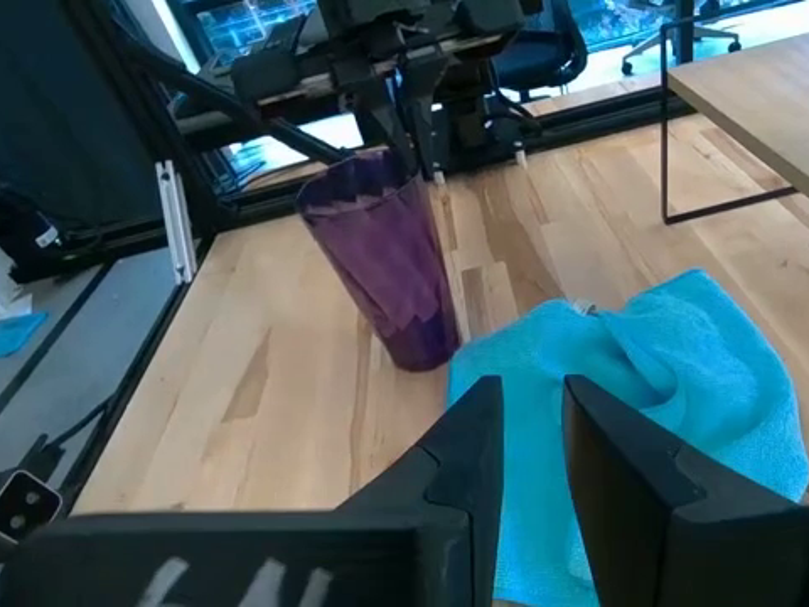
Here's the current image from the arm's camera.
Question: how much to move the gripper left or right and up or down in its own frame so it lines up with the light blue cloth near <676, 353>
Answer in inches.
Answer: right 4 inches, down 4 inches

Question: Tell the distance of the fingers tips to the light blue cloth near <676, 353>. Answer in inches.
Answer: ~10 inches

